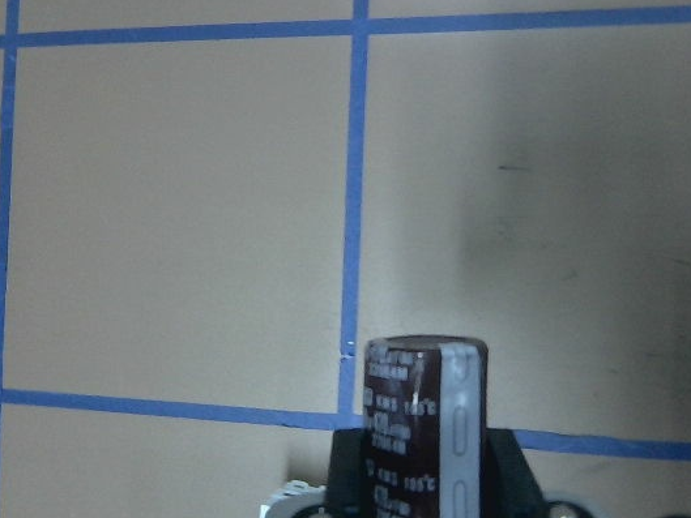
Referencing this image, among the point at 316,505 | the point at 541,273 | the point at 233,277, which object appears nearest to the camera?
the point at 316,505

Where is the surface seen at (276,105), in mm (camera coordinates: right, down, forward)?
(-43, -95, 375)

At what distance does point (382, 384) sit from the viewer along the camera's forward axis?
141 mm

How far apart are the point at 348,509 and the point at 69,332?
1.094ft

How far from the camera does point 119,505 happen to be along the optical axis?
0.394 meters

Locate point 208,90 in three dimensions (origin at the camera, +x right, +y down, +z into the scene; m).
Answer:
(-0.086, -0.106, 0.384)

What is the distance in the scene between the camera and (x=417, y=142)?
357mm

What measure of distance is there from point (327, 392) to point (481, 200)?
147 millimetres

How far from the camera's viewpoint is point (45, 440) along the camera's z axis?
40.5cm

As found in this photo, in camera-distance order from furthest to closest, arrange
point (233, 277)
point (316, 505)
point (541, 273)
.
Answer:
point (233, 277)
point (541, 273)
point (316, 505)

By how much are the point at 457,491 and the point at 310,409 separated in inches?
9.58

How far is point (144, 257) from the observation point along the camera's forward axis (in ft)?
1.287

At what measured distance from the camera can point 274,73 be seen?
1.231 feet

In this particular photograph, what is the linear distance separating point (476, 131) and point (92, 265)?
10.14 inches

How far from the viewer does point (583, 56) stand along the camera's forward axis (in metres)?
0.337

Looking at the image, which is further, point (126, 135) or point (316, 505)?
point (126, 135)

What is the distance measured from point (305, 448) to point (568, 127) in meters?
0.245

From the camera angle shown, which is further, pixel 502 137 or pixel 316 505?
pixel 502 137

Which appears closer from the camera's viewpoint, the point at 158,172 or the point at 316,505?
the point at 316,505

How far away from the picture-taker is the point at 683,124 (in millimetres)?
325

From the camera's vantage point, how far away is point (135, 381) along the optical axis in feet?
1.288

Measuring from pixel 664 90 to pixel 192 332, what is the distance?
0.313 meters

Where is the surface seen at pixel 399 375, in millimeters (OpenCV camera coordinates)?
(12, 26, 137)
